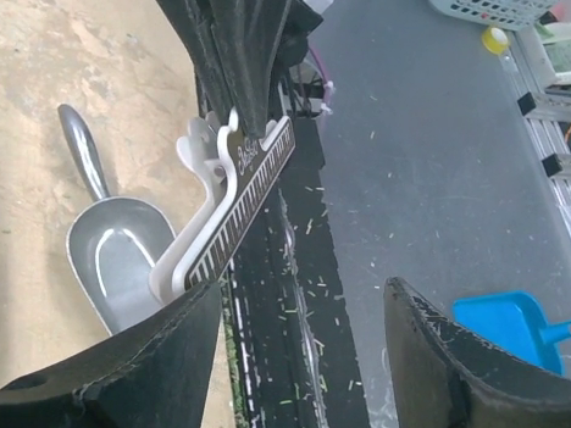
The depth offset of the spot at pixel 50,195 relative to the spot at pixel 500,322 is -4.8 in.
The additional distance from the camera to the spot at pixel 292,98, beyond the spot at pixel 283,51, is 4.9 in.
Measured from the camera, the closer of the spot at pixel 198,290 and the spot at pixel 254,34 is the spot at pixel 198,290.
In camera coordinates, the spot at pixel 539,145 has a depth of 28.3 in.
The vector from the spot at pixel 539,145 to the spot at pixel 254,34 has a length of 26.9 in.
